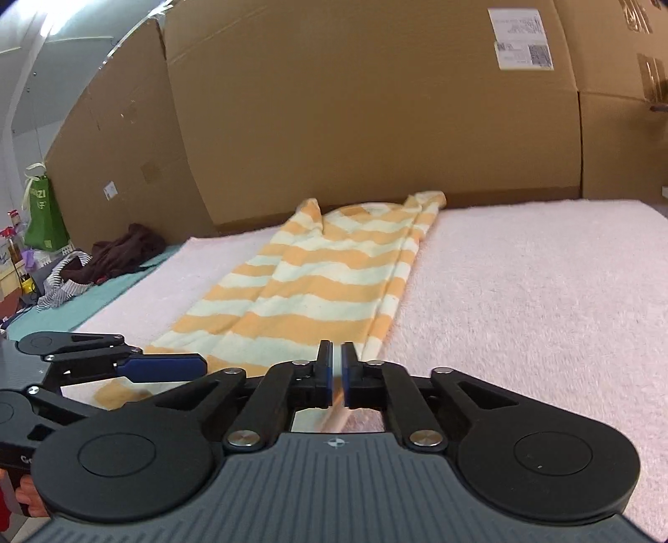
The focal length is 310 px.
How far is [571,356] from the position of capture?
0.422 feet

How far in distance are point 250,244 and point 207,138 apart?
0.22m

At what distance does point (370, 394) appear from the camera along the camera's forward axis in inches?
3.54

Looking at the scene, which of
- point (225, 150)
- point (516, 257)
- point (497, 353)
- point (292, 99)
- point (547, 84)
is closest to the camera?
point (497, 353)

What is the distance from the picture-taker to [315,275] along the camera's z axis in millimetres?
264

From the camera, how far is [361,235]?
32.8 centimetres

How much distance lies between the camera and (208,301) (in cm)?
28.9

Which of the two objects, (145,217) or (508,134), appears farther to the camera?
(145,217)

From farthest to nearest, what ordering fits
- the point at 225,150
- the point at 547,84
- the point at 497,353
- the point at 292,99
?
the point at 225,150 → the point at 292,99 → the point at 547,84 → the point at 497,353

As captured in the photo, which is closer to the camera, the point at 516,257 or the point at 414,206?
the point at 516,257

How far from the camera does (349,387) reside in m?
0.09

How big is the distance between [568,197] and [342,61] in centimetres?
37.5

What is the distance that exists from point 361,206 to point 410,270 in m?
0.19

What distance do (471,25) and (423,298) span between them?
356mm

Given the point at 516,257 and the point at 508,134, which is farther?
the point at 508,134

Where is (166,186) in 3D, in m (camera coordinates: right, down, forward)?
(-0.391, -0.196, 0.621)

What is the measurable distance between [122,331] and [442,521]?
0.39 meters

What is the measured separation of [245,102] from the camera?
17.21 inches

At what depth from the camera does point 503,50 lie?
27.9 centimetres

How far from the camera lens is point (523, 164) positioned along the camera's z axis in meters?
0.35

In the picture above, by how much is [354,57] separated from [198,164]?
349 millimetres

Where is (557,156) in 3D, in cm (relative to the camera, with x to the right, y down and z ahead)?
(30.3, -15.8, 32.5)

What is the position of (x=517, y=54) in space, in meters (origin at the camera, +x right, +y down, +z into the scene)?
(0.232, -0.278, 0.275)
